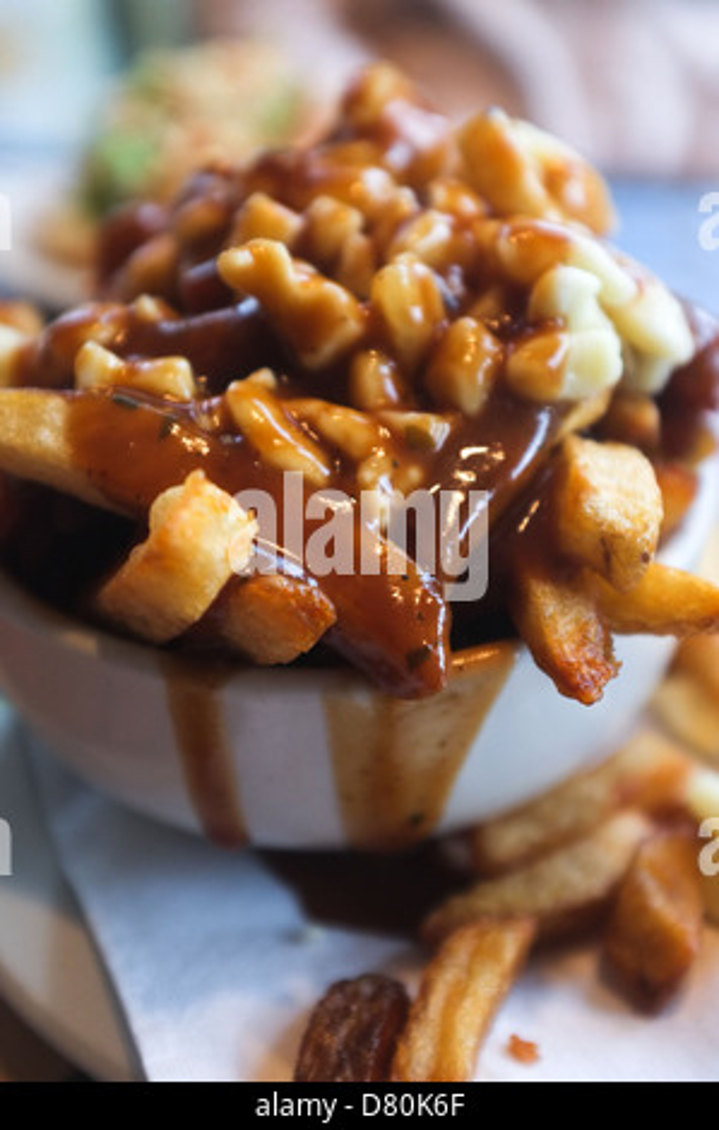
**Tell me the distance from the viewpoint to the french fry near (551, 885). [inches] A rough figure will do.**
I'd say 15 in.

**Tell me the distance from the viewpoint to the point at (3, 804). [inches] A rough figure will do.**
I'd say 16 in.

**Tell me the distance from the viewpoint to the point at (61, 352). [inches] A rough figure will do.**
I'd say 14 in.

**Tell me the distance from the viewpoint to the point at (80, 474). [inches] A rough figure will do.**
I'd say 13 in.

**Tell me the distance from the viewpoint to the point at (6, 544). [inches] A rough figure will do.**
I'd say 15 in.

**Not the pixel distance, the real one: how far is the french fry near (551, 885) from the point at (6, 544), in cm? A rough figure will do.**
I get 13 cm.

